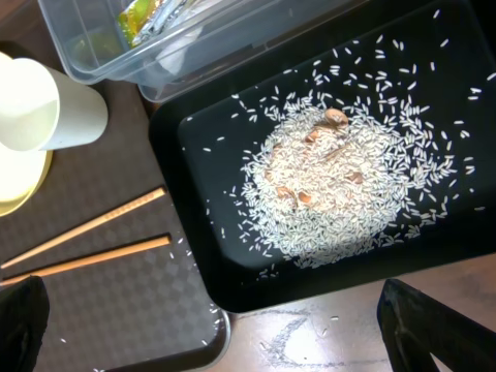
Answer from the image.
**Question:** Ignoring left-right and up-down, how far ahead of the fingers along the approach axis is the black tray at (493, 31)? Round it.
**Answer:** around 19 centimeters

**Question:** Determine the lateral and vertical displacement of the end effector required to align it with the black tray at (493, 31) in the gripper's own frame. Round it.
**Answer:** right by 20 centimeters / up by 7 centimeters

